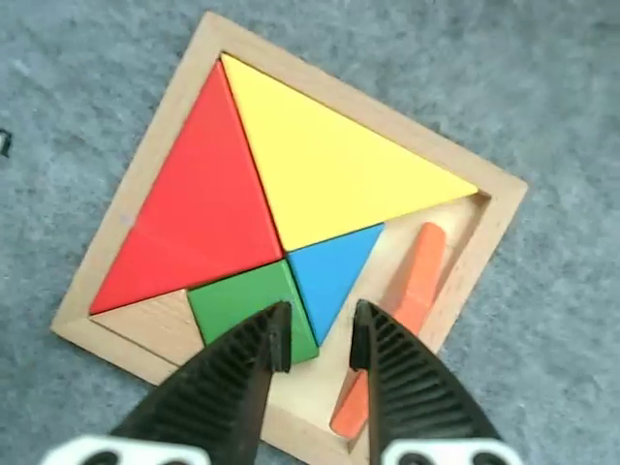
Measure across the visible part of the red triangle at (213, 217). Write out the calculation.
True size ~ 4.9 cm
Edges: (152, 186), (282, 252)
Apparent size = sqrt((282 - 152)**2 + (252 - 186)**2) = 146 px
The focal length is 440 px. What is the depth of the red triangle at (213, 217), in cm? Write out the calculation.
Distance = focal length * true size / apparent size = 440 * 4.9 / 146 = 14.8 cm
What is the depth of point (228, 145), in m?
0.14
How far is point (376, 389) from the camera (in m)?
0.09
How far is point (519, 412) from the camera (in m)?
0.16
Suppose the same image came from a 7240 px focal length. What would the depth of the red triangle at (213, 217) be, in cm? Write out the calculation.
Distance = focal length * true size / apparent size = 7240 * 4.9 / 146 = 243.0 cm
